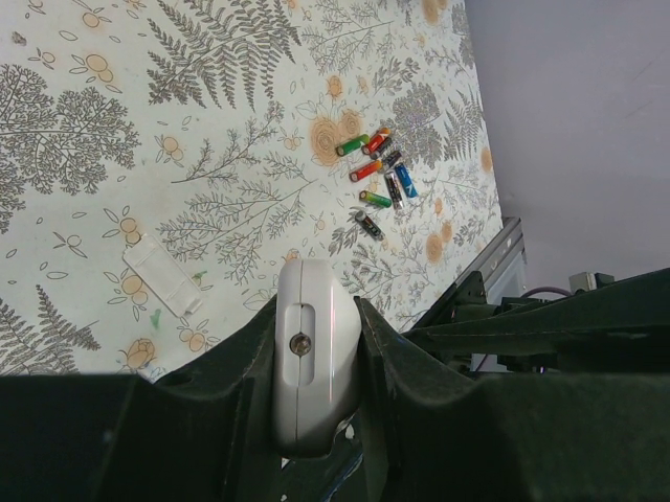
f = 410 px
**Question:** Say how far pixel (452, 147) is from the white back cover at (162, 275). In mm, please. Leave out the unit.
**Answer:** 434

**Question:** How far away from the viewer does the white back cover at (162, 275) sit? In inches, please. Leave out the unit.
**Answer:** 10.5

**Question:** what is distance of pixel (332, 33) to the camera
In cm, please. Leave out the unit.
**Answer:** 38.4

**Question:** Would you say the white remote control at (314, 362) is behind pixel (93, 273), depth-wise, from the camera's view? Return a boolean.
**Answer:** False

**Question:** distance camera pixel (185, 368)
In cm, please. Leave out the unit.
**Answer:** 8.1

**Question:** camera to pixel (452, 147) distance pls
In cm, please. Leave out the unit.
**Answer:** 55.9

